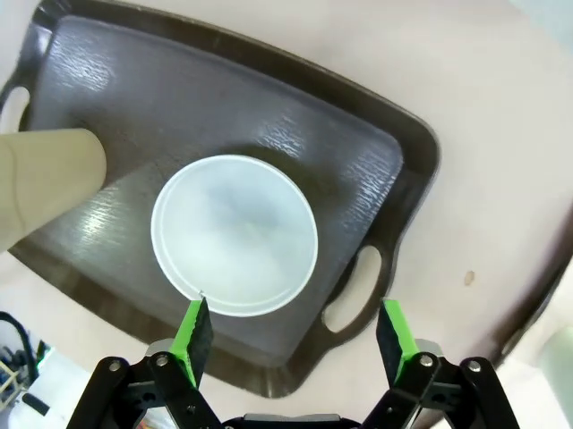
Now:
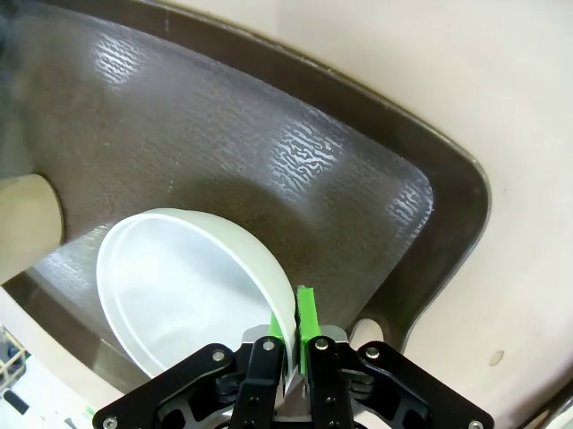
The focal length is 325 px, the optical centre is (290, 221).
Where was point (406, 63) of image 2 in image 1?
[378, 67]
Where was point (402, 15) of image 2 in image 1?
[374, 36]
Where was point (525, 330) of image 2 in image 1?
[487, 253]
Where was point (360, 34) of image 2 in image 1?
[347, 50]
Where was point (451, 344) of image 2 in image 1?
[431, 267]
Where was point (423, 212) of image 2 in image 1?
[397, 164]
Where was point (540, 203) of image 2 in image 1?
[479, 154]
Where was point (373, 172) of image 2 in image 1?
[362, 140]
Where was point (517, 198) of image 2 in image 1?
[462, 151]
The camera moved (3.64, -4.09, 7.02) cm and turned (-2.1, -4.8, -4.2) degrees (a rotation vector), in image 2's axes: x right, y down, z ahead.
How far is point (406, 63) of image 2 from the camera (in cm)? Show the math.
In image 1: (378, 67)
Lens distortion: too large to triangulate
Estimated depth ~ 13.9 cm
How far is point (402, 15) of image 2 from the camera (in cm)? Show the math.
In image 1: (374, 36)
Lens distortion: too large to triangulate
Estimated depth ~ 13.0 cm
